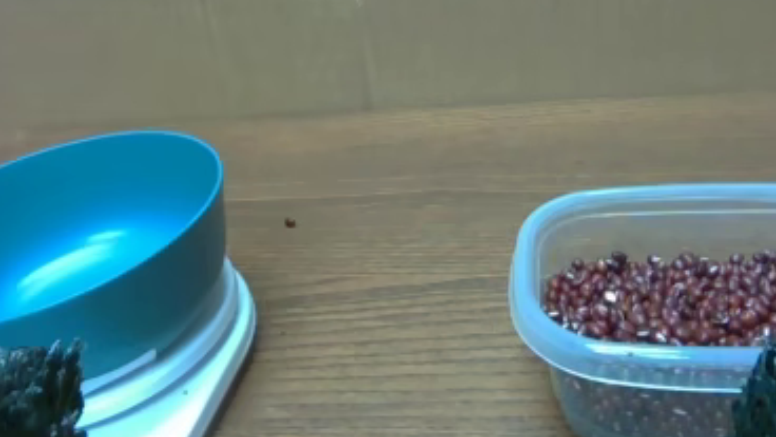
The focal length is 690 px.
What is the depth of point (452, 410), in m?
0.32
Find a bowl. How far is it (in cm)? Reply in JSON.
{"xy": [68, 250], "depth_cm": 39.7}
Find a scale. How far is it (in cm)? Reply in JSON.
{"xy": [152, 402], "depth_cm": 31.1}
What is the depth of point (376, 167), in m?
0.55
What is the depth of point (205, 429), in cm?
32.5
